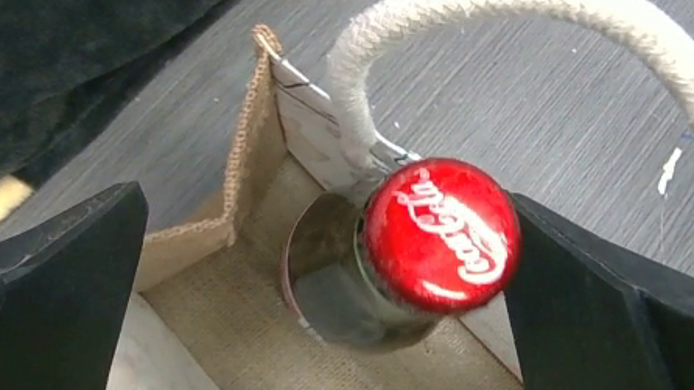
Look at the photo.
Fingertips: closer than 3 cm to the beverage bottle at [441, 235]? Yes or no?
no
